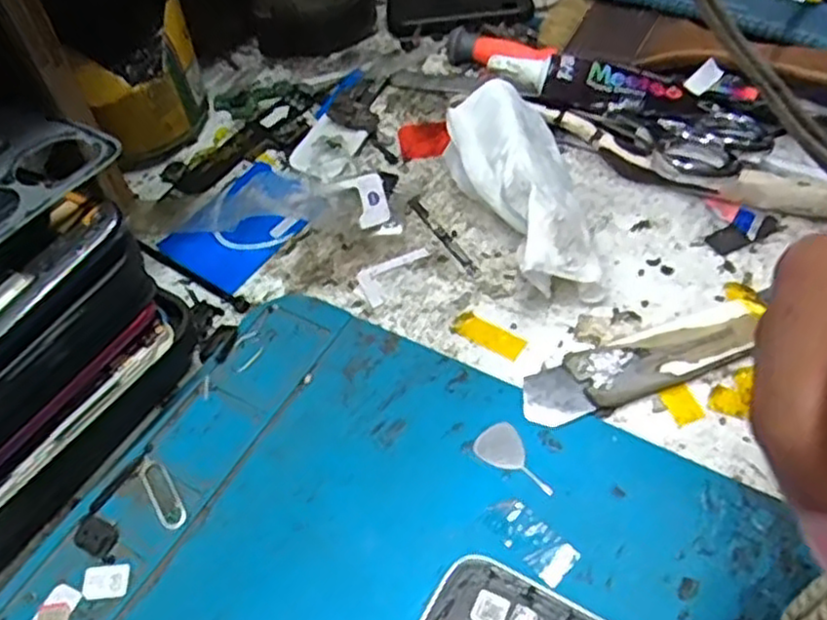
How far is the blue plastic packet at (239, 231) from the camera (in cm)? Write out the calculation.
Opposite edges: (192, 272), (294, 176)
Actual size across the view ≈ 5.5 cm
Apparent size = √((294 - 192)² + (272 - 176)²) = 140 px
Focal length ≈ 740 px
Depth = focal length × actual size / apparent size = 740 × 5.5 / 140 = 29.1 cm
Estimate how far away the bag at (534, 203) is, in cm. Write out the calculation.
Opposite edges: (461, 101), (602, 297)
Actual size across the view ≈ 9.1 cm
Apparent size = √((602 - 461)² + (297 - 101)²) = 241 px
Depth = focal length × actual size / apparent size = 740 × 9.1 / 241 = 27.9 cm
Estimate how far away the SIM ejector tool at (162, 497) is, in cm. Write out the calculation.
Opposite edges: (144, 457), (179, 528)
Actual size across the view ≈ 2.4 cm
Apparent size = √((179 - 144)² + (528 - 457)²) = 79 px
Depth = focal length × actual size / apparent size = 740 × 2.4 / 79 = 22.5 cm
